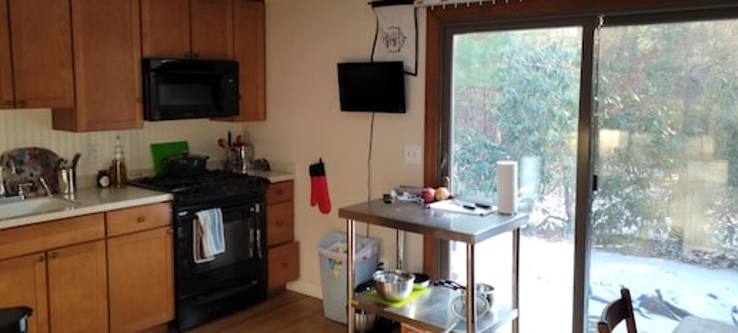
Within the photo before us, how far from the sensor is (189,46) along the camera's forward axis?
4.05m

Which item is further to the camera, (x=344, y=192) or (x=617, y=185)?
(x=344, y=192)

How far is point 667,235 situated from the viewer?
3092 millimetres

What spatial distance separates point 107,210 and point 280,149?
143 cm

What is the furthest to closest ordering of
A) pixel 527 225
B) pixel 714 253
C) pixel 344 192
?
pixel 344 192 > pixel 527 225 > pixel 714 253

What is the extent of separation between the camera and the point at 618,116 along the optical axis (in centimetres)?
316

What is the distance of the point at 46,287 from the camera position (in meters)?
3.19

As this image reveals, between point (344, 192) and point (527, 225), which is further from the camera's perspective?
point (344, 192)

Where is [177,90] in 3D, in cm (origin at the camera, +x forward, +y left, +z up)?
(399, 119, 47)

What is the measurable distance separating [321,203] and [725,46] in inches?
92.8

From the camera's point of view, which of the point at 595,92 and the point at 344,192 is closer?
the point at 595,92

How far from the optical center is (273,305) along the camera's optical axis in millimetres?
4310

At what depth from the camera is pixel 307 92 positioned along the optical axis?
4.34 m

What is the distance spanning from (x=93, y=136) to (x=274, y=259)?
1.42m

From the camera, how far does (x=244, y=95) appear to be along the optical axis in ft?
14.6

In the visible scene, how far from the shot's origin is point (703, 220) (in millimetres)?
2992

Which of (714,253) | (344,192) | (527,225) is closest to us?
(714,253)

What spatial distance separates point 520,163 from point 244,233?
70.2 inches

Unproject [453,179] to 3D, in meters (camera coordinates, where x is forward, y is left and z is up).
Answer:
(3.76, -0.48, -0.07)

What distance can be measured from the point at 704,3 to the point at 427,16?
4.57 ft

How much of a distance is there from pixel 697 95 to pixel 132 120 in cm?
302

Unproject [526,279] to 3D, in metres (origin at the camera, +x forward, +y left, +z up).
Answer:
(3.60, -0.86, -0.62)

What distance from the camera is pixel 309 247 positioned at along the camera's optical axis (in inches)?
177
